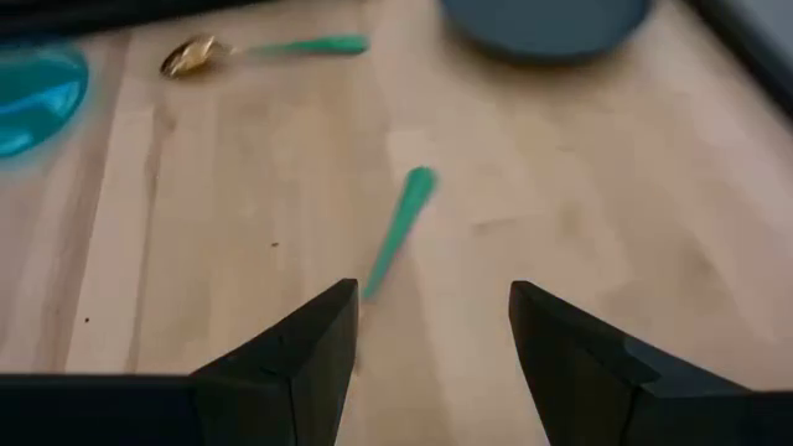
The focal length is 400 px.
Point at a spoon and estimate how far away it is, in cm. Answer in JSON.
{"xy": [202, 50], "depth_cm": 37.7}
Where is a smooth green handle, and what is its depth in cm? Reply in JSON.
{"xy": [423, 180], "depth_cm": 29.9}
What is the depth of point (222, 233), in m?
0.293
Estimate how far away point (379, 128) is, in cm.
32.8
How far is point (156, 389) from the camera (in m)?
0.034
